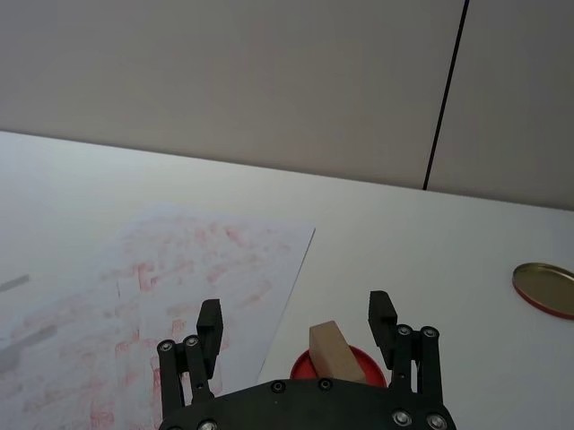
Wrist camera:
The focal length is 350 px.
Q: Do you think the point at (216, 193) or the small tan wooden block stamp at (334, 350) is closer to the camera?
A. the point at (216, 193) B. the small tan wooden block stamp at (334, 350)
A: B
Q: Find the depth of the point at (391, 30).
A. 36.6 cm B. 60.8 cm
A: A
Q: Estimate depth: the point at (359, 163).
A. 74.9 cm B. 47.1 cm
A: B
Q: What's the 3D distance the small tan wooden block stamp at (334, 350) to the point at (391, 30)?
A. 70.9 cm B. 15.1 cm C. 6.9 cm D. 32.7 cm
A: D
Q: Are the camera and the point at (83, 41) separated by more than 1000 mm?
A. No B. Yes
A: A
